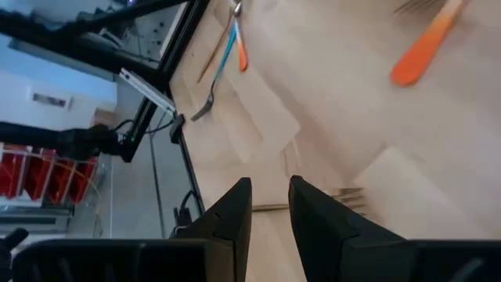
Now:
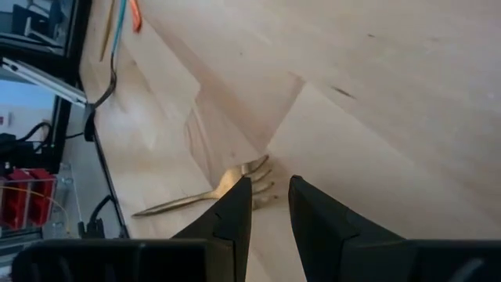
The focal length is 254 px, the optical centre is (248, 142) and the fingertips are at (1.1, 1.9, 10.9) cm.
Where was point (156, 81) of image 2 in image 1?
[257, 114]
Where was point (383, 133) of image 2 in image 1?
[444, 190]
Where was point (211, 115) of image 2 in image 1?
[308, 150]
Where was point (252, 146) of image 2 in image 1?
[340, 178]
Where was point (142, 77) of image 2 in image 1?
[243, 108]
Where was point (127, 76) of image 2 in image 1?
[225, 102]
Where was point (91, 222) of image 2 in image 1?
[182, 209]
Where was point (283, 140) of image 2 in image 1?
[368, 179]
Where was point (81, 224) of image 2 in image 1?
[175, 209]
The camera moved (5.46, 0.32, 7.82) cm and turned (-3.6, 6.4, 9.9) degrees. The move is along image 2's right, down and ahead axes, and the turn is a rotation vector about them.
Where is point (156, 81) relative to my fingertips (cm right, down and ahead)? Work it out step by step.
Same point in image 1: (257, 114)
Lens distortion: small
Corrected for the turn = (257, 114) rotated by (3.6, -6.4, -9.9) degrees = (222, 99)
Parallax in x = 222 − 156 = 66 px
Pixels from centre = 222 − 248 = -26 px
Depth = (focal length × move right − pixels from centre × move ahead) / parallax = (254 × 5.46 − (-26) × 7.82) / 66 = (1386.84 − (-203.32)) / 66 = 1590.16 / 66 = 24.1 cm
Right of the camera = (x − centre x) × depth / focal length = (156 − 248) × 24.1 / 254 = -8.7 cm
Down from the camera = (y − centre y) × depth / focal length = (81 − 142) × 24.1 / 254 = -5.8 cm
Offset = (right, down, depth) − fingertips = (-8.7, -5.8, 24.1) − (1.1, 1.9, 10.9) = (-9.8, -7.7, 13.2) cm
Would the fingertips close on that exact spot? no
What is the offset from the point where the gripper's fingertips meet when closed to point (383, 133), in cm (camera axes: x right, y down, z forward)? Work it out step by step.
Same point in image 1: (444, 190)
Lens distortion: small, but the parallax is too slight for a reliable depth
Estimated depth ≈ 9.3 cm
Right of the camera = (x − centre x) × depth / focal length = (383 − 248) × 9.3 / 254 = 4.9 cm
Down from the camera = (y − centre y) × depth / focal length = (133 − 142) × 9.3 / 254 = -0.3 cm
Offset = (right, down, depth) − fingertips = (4.9, -0.3, 9.3) − (1.1, 1.9, 10.9) = (3.8, -2.2, -1.6) cm
Would the fingertips close on that exact spot? no
